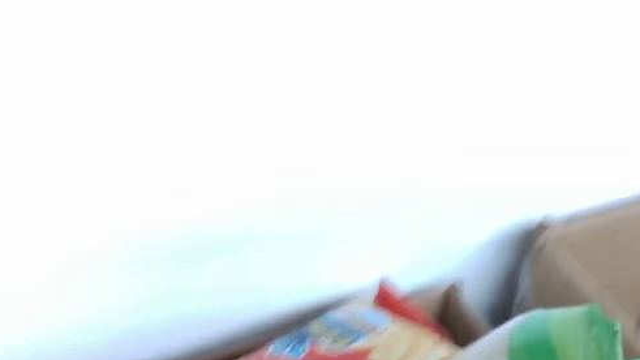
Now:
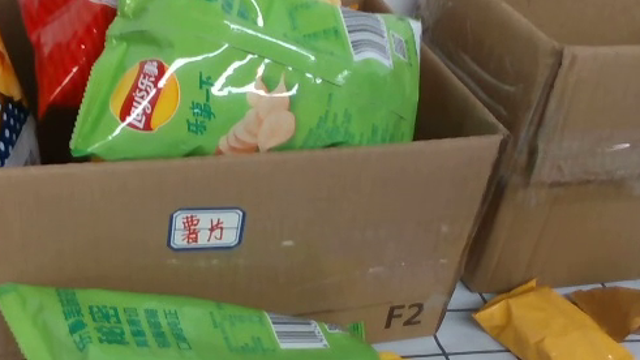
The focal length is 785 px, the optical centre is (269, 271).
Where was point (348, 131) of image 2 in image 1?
out of view
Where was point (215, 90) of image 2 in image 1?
out of view
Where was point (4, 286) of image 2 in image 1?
out of view
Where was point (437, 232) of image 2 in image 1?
out of view
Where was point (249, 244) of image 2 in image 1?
out of view
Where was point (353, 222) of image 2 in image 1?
out of view
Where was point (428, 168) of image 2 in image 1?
out of view
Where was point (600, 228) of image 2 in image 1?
out of view
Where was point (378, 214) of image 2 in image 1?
out of view
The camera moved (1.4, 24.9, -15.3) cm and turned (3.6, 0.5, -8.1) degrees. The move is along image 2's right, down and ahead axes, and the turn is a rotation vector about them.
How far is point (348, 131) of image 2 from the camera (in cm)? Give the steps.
Match in image 1: out of view, so can't triangulate
Estimated depth ≈ 40.6 cm
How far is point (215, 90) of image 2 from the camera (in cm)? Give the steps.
Match in image 1: out of view, so can't triangulate
Estimated depth ≈ 37.1 cm
